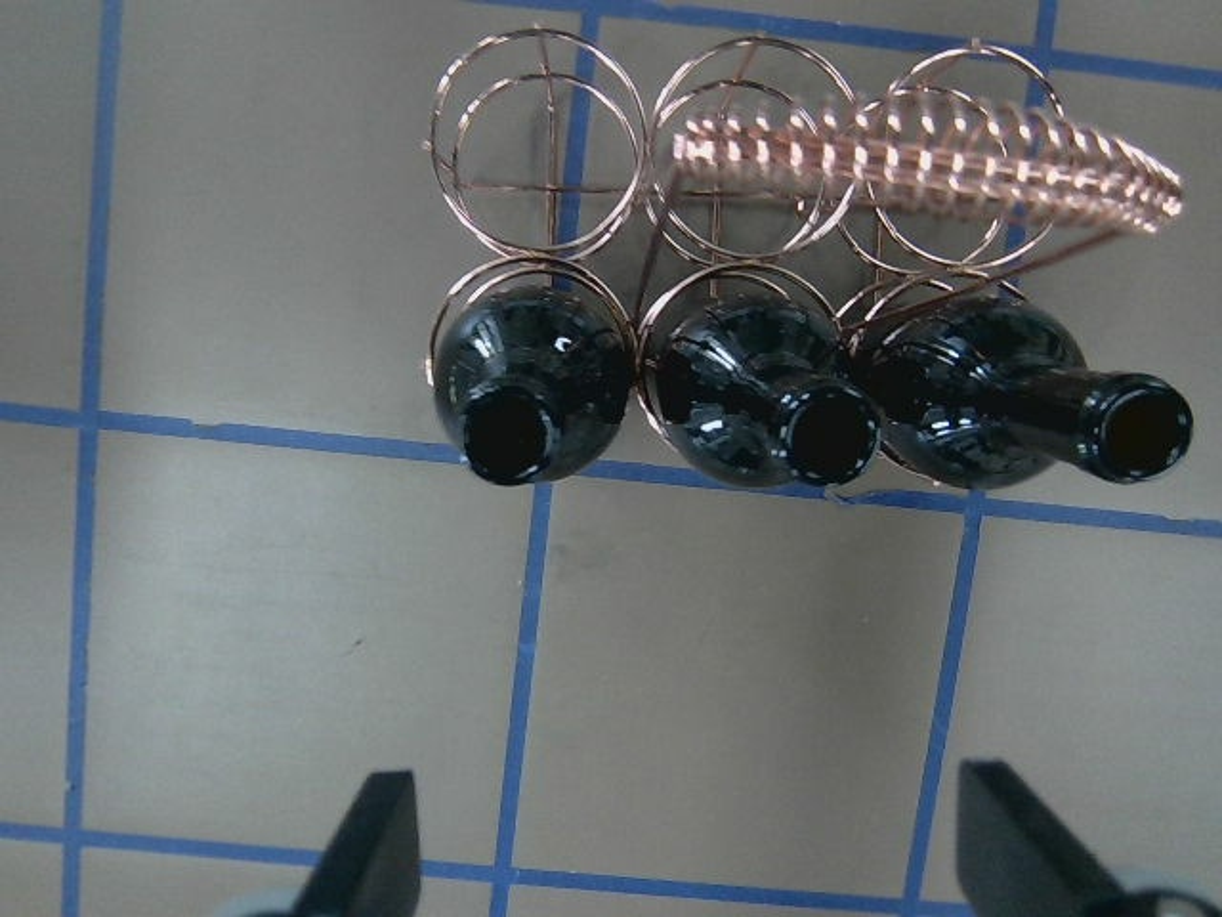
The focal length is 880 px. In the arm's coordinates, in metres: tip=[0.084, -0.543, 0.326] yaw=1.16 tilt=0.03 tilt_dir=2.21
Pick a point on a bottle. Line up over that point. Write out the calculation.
Bottle: at (986, 392)
Where the gripper would land: (629, 527)
Offset right in the image ≈ 0.115 m
Offset up in the image ≈ 0.070 m
Image right, in the arm's axes = (cos(yaw), sin(yaw)) = (cos(1.16), sin(1.16)) = (0.399, 0.917)
Image up, in the arm's axes = (-sin(yaw), cos(yaw)) = (-0.917, 0.399)
Move = offset right × image right + offset up × image up = 0.115 × (0.399, 0.917) + 0.070 × (-0.917, 0.399) = (-0.018, 0.133) m
Target = tip + move = (0.084, -0.543) + (-0.018, 0.133) = (0.066, -0.410) m
Distance to move = √((-0.018)² + 0.133²) = 0.134 m
Lined up before the move (within 0.02 m)? 0.134 ≥ 0.02, so no
